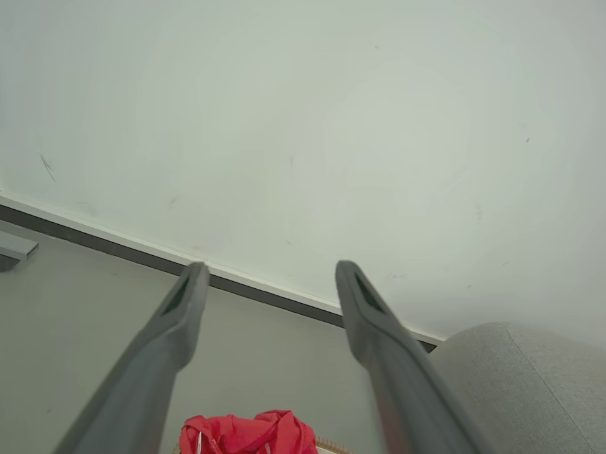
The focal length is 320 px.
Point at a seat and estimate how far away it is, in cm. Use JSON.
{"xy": [549, 387], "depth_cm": 45.0}
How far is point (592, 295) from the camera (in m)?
0.800
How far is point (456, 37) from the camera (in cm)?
51.0
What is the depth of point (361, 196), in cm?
67.2
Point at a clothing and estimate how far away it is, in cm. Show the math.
Pixel: (247, 439)
Opposite edges: (179, 437), (315, 437)
Span in pixels = 315 - 179 = 136 px
True span ≈ 17.9 cm
Distance from the camera = focal length · true span / span in pixels = 320 · 17.9 / 136 = 42.1 cm
